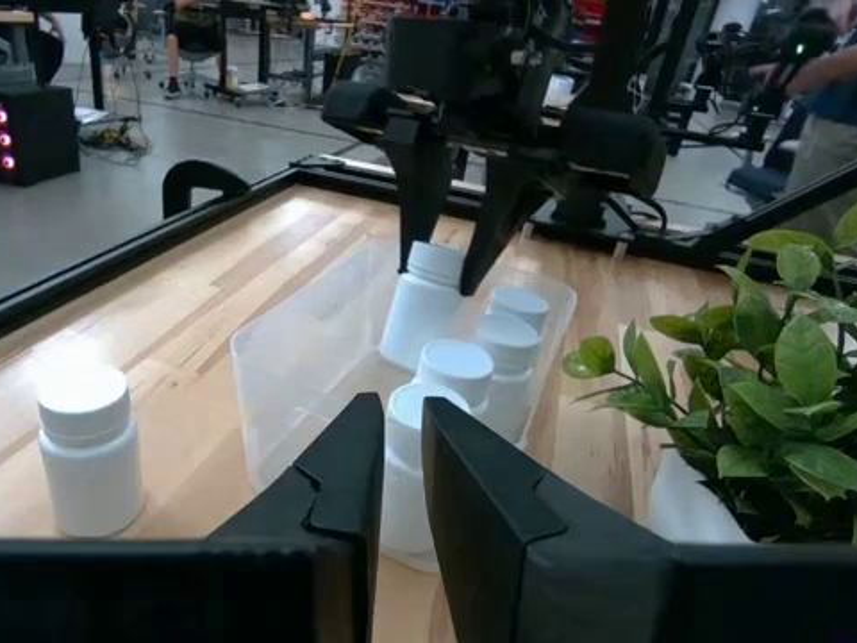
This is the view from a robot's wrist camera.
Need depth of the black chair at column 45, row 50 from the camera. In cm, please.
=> 346.9
